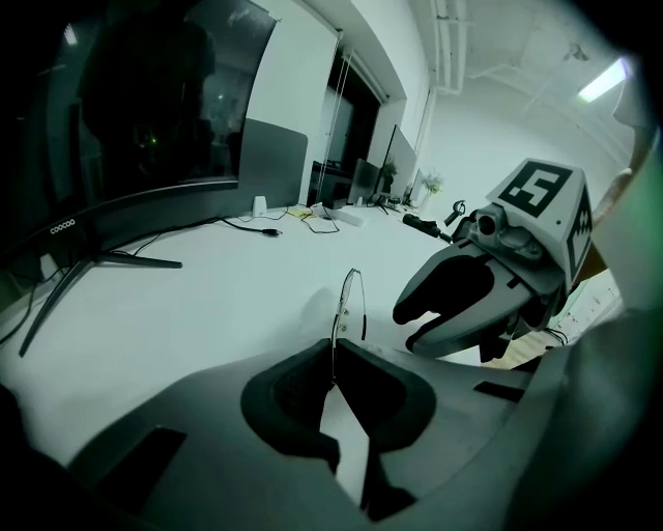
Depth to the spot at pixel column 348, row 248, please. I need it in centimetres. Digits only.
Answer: 38.2
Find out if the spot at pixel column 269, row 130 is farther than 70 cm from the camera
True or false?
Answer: false
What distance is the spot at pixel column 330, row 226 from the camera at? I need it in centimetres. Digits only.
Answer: 48.9
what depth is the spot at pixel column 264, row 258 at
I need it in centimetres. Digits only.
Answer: 27.3
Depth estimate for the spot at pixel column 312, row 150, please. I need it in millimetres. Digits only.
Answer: 728
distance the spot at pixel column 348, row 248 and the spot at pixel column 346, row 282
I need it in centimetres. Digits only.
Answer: 13.6
